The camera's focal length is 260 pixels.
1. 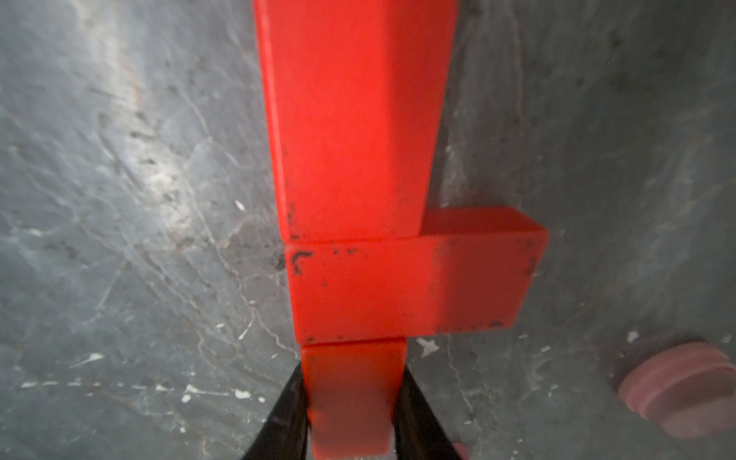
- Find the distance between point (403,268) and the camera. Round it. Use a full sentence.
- The camera sees point (403,268) at a depth of 6 centimetres.
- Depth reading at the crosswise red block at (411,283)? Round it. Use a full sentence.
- The estimated depth of the crosswise red block at (411,283) from the camera is 6 centimetres.
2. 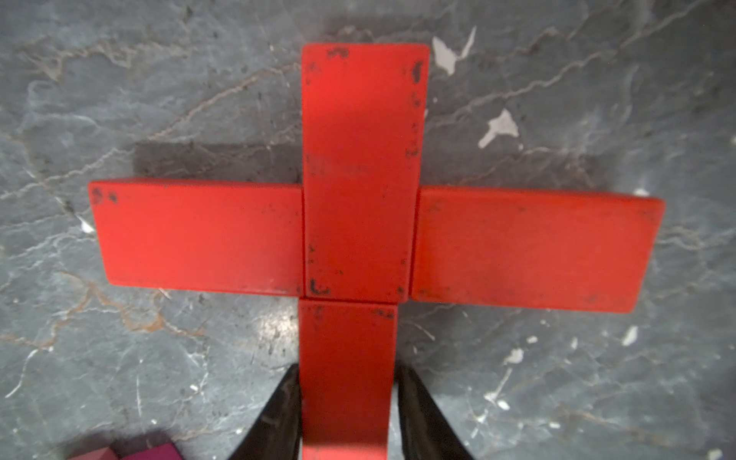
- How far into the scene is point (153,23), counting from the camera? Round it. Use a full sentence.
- Measured from the camera, point (153,23) is 8 centimetres away.
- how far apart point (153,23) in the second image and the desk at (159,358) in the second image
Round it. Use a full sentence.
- A string stretched from point (153,23) in the second image to the desk at (159,358) in the second image would measure 11 centimetres.
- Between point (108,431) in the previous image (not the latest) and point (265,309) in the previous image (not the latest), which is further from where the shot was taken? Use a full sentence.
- Between point (265,309) in the previous image (not the latest) and point (108,431) in the previous image (not the latest), the greater distance from the camera belongs to point (108,431) in the previous image (not the latest).
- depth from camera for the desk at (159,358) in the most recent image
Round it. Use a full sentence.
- The desk at (159,358) in the most recent image appears at a camera distance of 10 centimetres.
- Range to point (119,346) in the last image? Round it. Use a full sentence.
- The distance between the lens and point (119,346) in the last image is 10 centimetres.
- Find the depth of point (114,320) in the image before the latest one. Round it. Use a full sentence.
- Point (114,320) in the image before the latest one appears at a camera distance of 8 centimetres.
